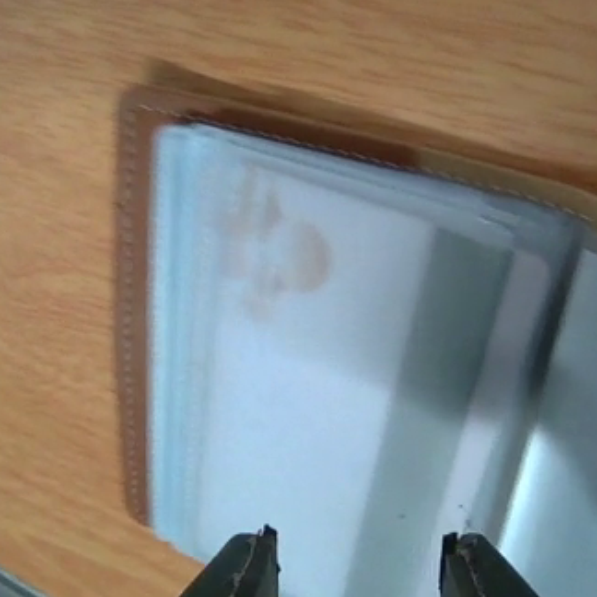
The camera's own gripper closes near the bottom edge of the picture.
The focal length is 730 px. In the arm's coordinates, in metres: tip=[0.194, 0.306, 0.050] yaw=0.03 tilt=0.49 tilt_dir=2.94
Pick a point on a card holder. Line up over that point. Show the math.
Card holder: at (393, 339)
Where the gripper would land: (444, 463)
Error right in the picture ≈ -0.009 m
Error up in the picture ≈ 0.021 m
Picture right, in the arm's axes = (cos(yaw), sin(yaw)) = (cos(0.03), sin(0.03)) = (1.000, 0.030)
Picture up, in the arm's axes = (-sin(yaw), cos(yaw)) = (-0.030, 1.000)
Move = error right × picture right + error up × picture up = -0.009 × (1.000, 0.030) + 0.021 × (-0.030, 1.000) = (-0.010, 0.021) m
Target = tip + move = (0.194, 0.306) + (-0.010, 0.021) = (0.184, 0.327) m
Length of the move = √((-0.010)² + 0.021²) = 0.023 m
Lined up before moving (within 0.02 m)? 0.023 ≥ 0.02, so no
